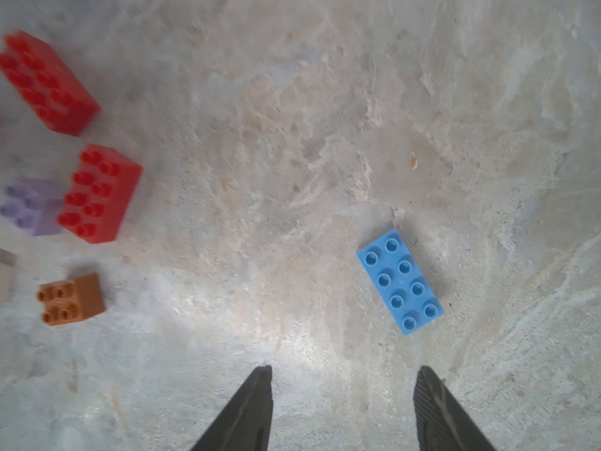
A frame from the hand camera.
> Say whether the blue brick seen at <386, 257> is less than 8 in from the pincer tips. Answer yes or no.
yes
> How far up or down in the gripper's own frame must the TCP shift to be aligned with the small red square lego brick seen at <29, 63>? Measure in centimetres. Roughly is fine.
up: 10 cm
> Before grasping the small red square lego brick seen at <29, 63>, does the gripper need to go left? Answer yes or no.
yes
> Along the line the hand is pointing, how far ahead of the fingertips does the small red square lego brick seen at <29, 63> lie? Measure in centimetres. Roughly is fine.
16 cm
